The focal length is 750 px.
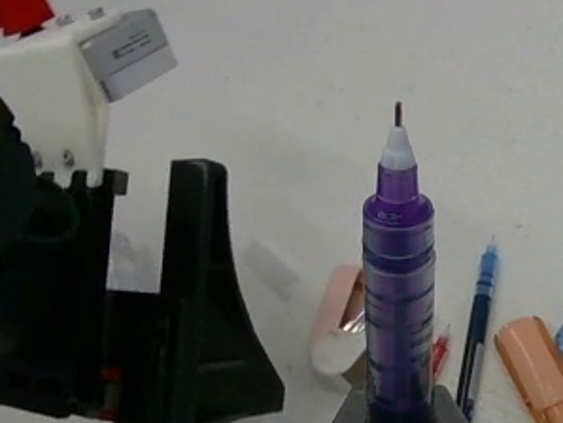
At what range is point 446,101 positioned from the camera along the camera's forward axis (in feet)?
1.539

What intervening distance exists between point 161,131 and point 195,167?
276 mm

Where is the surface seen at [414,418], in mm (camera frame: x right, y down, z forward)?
(21, 33, 114)

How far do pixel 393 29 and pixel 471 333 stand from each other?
0.242 metres

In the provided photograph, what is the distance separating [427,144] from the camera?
17.95 inches

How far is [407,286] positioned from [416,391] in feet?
0.069

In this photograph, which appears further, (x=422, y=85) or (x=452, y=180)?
(x=422, y=85)

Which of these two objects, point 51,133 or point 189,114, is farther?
point 189,114

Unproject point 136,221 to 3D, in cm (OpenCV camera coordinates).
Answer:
(-9.4, 0.8, 52.4)

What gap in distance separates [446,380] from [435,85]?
7.94 inches

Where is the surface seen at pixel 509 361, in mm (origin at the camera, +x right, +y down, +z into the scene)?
(112, 73, 350)

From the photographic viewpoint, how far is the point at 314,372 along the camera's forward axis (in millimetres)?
404

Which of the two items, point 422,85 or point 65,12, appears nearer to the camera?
point 422,85

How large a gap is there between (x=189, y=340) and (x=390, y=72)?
28.2cm

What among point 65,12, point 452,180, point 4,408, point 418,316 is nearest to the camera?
point 418,316

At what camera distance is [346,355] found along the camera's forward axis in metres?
0.371

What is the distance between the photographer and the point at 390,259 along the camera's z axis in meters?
0.099

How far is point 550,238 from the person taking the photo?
38.6 centimetres

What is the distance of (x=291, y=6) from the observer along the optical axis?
1.904ft

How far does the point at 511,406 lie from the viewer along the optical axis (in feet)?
1.135

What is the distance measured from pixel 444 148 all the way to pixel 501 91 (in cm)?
5.1

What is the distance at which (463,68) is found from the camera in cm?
47.7

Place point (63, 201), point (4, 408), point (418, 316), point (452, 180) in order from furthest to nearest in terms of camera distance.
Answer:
point (4, 408) → point (452, 180) → point (63, 201) → point (418, 316)
